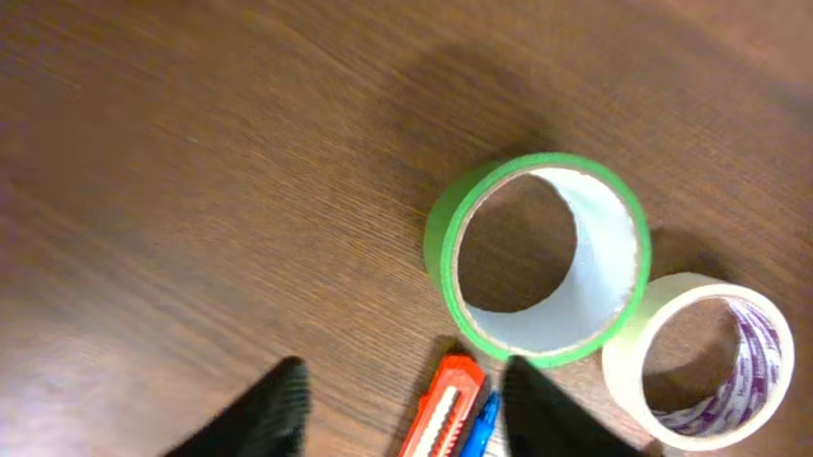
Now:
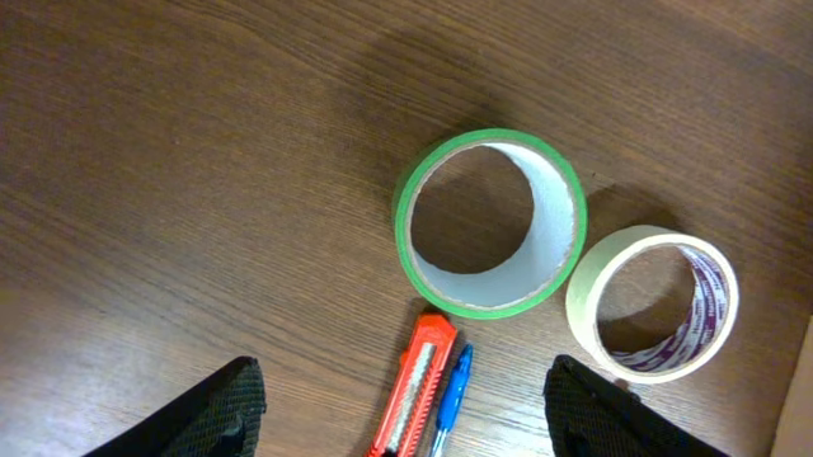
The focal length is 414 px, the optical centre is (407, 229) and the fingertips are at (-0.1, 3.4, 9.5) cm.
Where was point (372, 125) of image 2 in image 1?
[412, 140]
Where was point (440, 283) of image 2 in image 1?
[482, 322]
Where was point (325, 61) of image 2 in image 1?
[368, 68]
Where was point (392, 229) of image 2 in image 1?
[424, 257]
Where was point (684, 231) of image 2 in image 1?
[735, 283]
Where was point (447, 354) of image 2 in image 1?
[472, 402]
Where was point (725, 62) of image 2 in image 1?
[782, 108]
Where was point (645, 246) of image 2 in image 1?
[698, 297]
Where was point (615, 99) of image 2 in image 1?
[669, 136]
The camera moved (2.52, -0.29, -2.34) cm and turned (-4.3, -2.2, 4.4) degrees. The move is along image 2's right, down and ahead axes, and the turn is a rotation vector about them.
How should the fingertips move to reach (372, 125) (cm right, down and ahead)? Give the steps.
Same point in image 1: (412, 140)
Lens distortion: small
With the camera's turn undone = (412, 140) rotated by (4.3, 2.2, -4.4) degrees = (420, 106)
Shift in x = 420 − 372 = 48 px
Pixels from centre = 420 − 407 = 13 px
Depth = (focal length × move right − pixels from centre × move ahead) ÷ shift = (414 × 2.52 − 13 × (-2.34)) ÷ 48 = (1043.28 − (-30.42)) ÷ 48 = 1073.7 ÷ 48 = 22.4 cm
Right of the camera = (x − centre x) × depth ÷ focal length = (372 − 407) × 22.4 ÷ 414 = -1.9 cm
Down from the camera = (y − centre y) × depth ÷ focal length = (125 − 229) × 22.4 ÷ 414 = -5.6 cm
From the fingertips = (right, down, depth) − fingertips = (-1.9, -5.6, 22.4) − (-0.1, 3.4, 9.5) = (-1.8, -9.0, 12.9) cm
Would closing now pinch that exact spot? no
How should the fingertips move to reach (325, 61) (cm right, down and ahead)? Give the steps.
Same point in image 1: (368, 68)
Lens distortion: small
With the camera's turn undone = (368, 68) rotated by (4.3, 2.2, -4.4) degrees = (369, 35)
Shift in x = 369 − 325 = 44 px
Pixels from centre = 369 − 407 = -38 px
Depth = (focal length × move right − pixels from centre × move ahead) ÷ shift = (414 × 2.52 − (-38) × (-2.34)) ÷ 44 = (1043.28 − 88.92) ÷ 44 = 954.36 ÷ 44 = 21.7 cm
Right of the camera = (x − centre x) × depth ÷ focal length = (325 − 407) × 21.7 ÷ 414 = -4.3 cm
Down from the camera = (y − centre y) × depth ÷ focal length = (61 − 229) × 21.7 ÷ 414 = -8.8 cm
From the fingertips = (right, down, depth) − fingertips = (-4.3, -8.8, 21.7) − (-0.1, 3.4, 9.5) = (-4.2, -12.2, 12.2) cm
Would closing now pinch that exact spot? no
